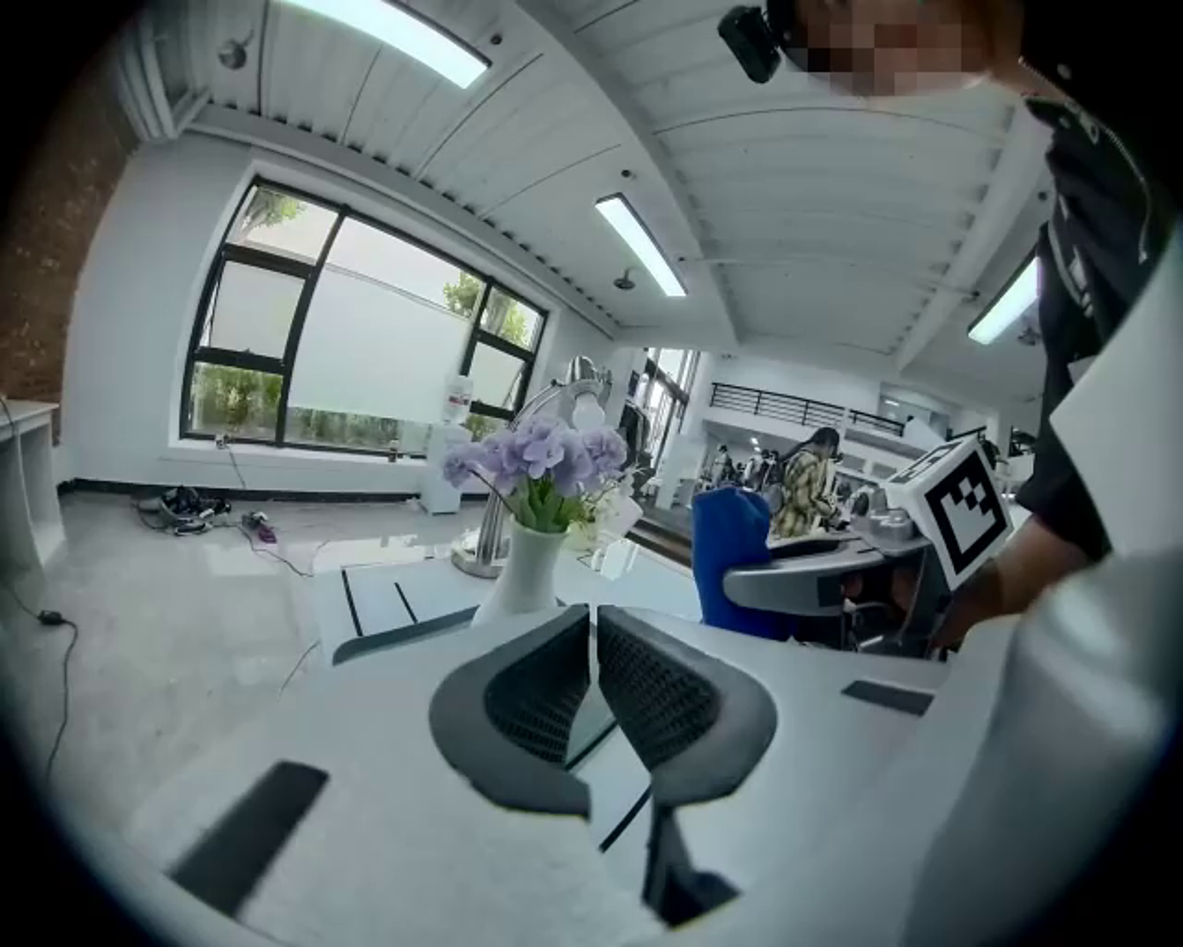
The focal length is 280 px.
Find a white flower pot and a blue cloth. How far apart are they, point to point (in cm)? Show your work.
White flower pot: pixel (524, 587), depth ≈ 25.1 cm
Blue cloth: pixel (732, 518), depth ≈ 17.5 cm
Offset in the image plane ≈ 17.8 cm
Depth offset = 25.1 − 17.5 = 7.6 cm
Distance = √(offset in the image plane² + depth offset²) = √(17.8² + 7.6²) = 19.4 cm
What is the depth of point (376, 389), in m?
2.275
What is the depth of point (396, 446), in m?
2.466
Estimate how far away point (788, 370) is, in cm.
530.7
